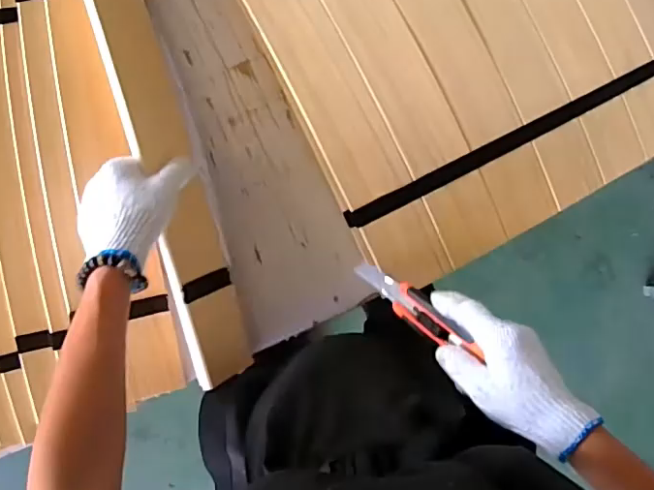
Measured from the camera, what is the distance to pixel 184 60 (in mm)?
617

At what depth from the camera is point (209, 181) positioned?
2.044ft

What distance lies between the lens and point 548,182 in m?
0.65

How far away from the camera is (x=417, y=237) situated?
24.75 inches

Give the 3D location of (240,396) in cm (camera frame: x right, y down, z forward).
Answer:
(-8.3, 14.9, 56.5)

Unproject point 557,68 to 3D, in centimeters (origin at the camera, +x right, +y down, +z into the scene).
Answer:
(27.2, -20.5, 63.8)

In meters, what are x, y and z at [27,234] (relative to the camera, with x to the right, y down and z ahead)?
(-0.312, -0.011, 0.567)

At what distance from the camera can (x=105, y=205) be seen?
0.50m

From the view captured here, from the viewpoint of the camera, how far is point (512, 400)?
17.32 inches

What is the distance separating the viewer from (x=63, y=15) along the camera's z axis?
1.845 ft

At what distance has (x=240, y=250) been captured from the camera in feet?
2.08

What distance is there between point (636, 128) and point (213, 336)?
1.828ft

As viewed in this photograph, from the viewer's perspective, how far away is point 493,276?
4.797 ft
